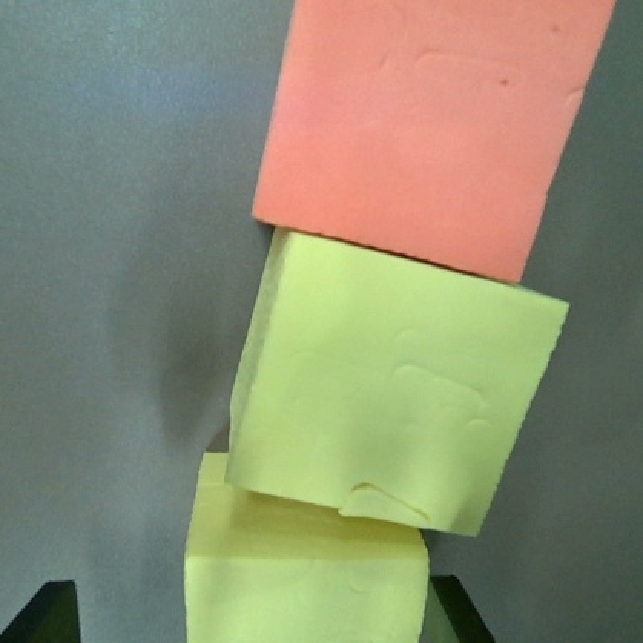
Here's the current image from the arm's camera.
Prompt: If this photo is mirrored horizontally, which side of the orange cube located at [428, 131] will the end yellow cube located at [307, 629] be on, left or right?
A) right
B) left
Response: A) right

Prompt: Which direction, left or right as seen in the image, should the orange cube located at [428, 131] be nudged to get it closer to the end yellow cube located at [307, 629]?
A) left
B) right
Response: A) left

